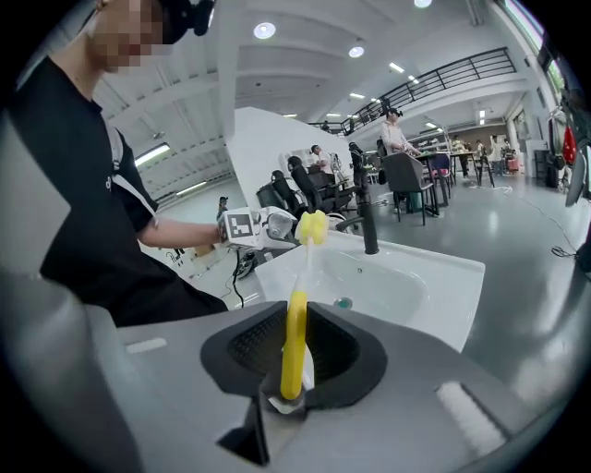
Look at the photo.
(1) camera to the brush located at column 296, row 337 longer than camera to the point at column 282, row 263?
Solution: No
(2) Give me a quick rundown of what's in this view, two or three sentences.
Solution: The gripper in the foreground is holding a tool with a yellow handle and a yellow sponge-like head, in front of a white sink with a black faucet. A person in a dark short-sleeved top stands on the left with a device that has a square black-and-white marker on it. Behind them is a big bright room with black chairs, other people, and a railed upper level.
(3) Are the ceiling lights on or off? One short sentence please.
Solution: The ceiling lights are on.
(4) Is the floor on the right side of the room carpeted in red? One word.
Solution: No
